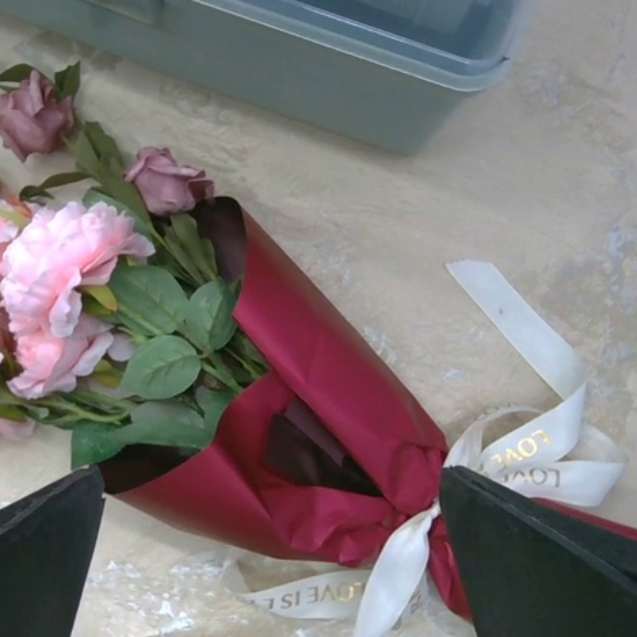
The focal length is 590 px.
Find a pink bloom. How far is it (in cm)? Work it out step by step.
Pixel: (171, 183)
Edge pixels: (133, 165), (196, 202)
Size in the image = √((196 - 133)² + (202 - 165)²) = 73 px
Actual size ≈ 3.9 cm
Depth = focal length · actual size / size in the image = 590 · 3.9 / 73 = 31.5 cm
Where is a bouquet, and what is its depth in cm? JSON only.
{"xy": [132, 325], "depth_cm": 30.5}
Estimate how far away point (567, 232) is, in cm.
37.7
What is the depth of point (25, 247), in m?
0.269
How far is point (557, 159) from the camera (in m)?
0.384
